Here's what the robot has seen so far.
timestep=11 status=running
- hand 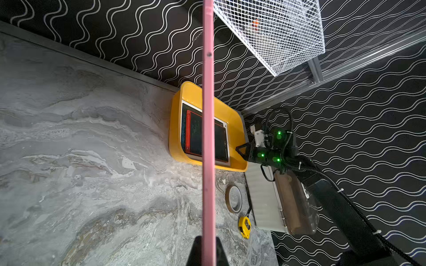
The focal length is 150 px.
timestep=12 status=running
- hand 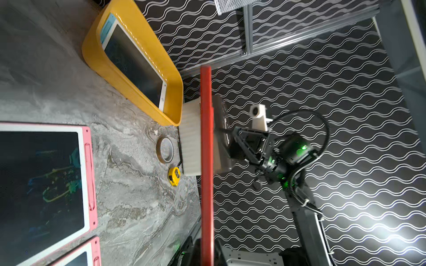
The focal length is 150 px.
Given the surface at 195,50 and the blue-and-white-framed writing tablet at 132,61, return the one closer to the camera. The blue-and-white-framed writing tablet at 132,61
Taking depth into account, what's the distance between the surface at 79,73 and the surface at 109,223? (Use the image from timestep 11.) 27.9 cm
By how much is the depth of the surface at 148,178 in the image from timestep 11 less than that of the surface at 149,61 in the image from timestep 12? 17.2 cm
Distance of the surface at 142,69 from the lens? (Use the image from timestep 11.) 45.2 cm
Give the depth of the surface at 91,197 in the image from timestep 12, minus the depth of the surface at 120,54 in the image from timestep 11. -10.4 cm
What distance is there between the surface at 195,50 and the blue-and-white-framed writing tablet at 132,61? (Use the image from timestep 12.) 35.3 cm
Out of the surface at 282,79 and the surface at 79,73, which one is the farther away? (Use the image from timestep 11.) The surface at 282,79
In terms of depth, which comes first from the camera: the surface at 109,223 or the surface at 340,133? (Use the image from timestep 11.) The surface at 109,223
